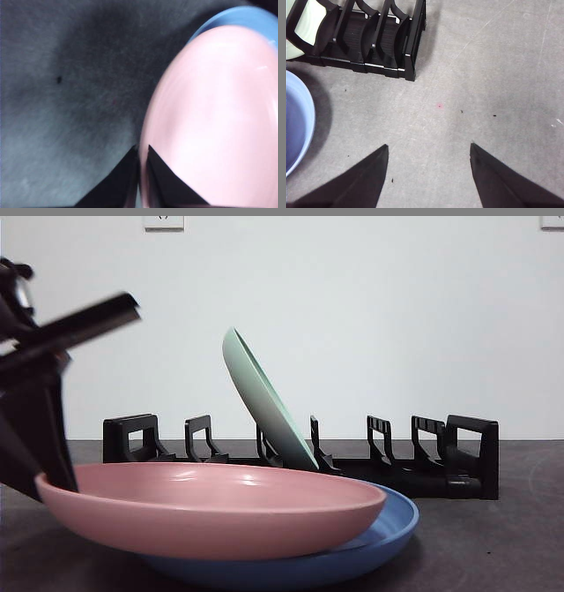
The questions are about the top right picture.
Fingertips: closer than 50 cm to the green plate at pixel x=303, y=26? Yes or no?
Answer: Yes.
